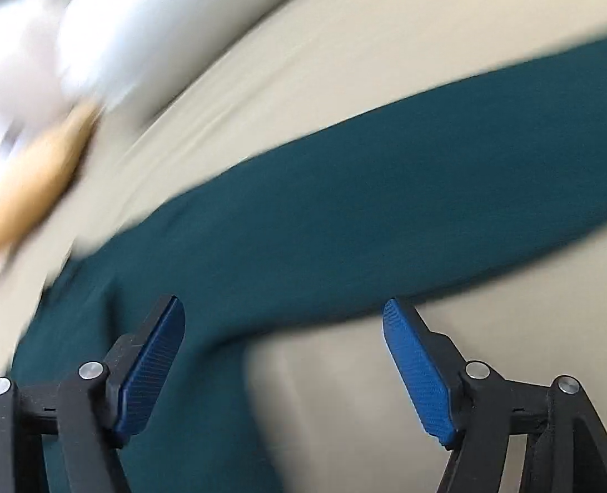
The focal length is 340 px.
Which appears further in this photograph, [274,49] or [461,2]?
[274,49]

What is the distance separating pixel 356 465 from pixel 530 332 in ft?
0.257

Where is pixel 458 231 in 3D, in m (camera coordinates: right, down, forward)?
(0.065, -0.005, 0.134)

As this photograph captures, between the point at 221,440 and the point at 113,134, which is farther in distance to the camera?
the point at 113,134

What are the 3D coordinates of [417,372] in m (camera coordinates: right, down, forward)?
(0.031, 0.035, 0.086)

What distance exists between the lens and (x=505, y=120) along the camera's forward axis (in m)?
0.137

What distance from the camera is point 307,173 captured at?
0.646ft

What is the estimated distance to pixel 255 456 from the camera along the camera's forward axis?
0.132 m

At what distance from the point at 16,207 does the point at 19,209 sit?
1.0 cm

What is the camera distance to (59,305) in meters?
0.299

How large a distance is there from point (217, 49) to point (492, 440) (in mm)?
438

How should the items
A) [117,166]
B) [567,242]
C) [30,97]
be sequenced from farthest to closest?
[30,97] → [117,166] → [567,242]

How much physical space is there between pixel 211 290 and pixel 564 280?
0.578ft

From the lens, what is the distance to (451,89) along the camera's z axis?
0.163m

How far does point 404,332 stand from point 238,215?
14.1 cm

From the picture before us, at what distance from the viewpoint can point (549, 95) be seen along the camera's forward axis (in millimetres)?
127

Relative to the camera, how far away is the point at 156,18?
0.293 m

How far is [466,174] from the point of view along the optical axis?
0.140m

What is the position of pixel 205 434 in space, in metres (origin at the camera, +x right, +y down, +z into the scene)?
(-0.046, 0.094, 0.148)

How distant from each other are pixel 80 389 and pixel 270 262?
0.126 m

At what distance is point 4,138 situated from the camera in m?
1.311

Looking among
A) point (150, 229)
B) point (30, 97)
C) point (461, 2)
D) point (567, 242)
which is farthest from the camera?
point (30, 97)

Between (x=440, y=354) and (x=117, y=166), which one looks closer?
(x=440, y=354)
